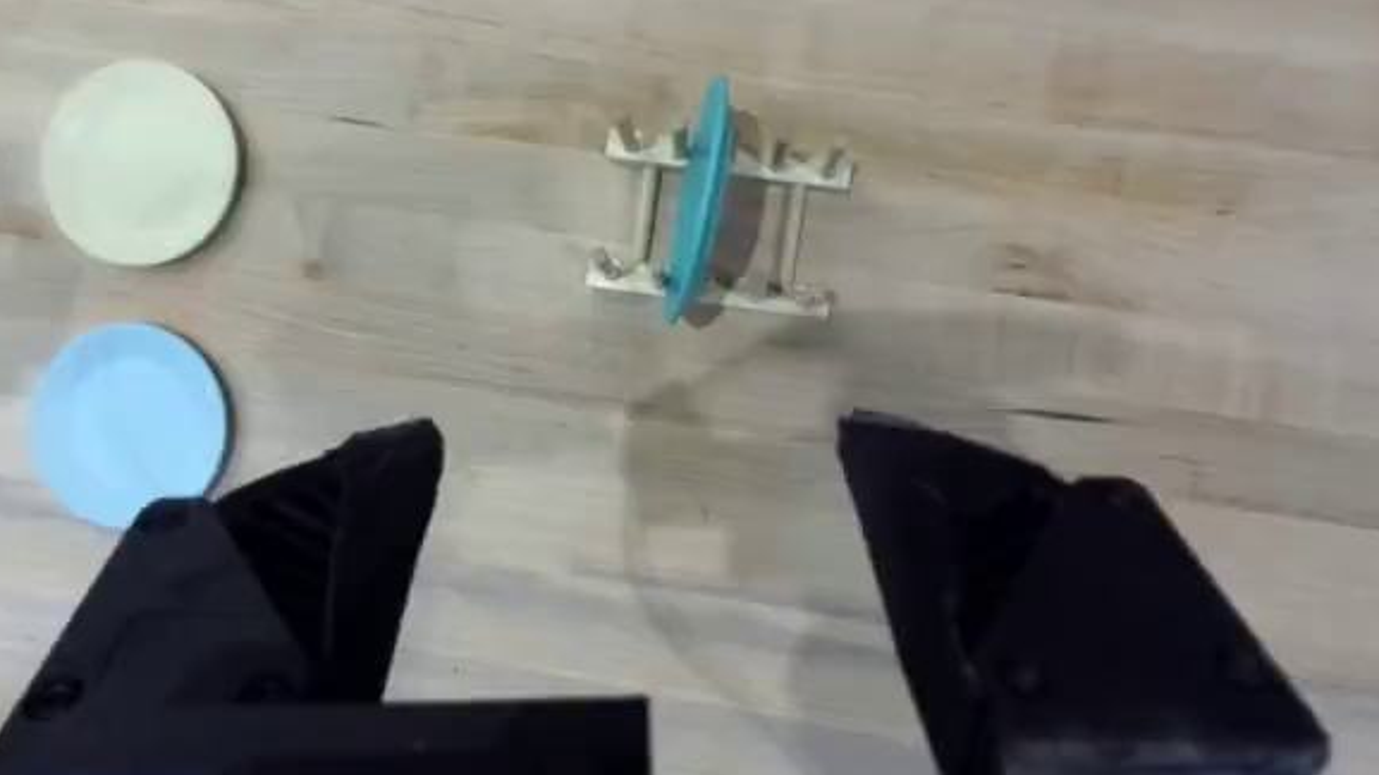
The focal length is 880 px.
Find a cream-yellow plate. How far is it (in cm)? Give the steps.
Position in the image: (137, 154)
Opposite edges: (139, 60), (139, 264)
Span in the image = 264 - 60 = 204 px
Real span ≈ 11.5 cm
Depth = focal length · real span / span in the image = 880 · 11.5 / 204 = 49.6 cm
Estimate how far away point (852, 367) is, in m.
0.46
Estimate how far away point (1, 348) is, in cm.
50.1
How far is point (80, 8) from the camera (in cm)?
49.9
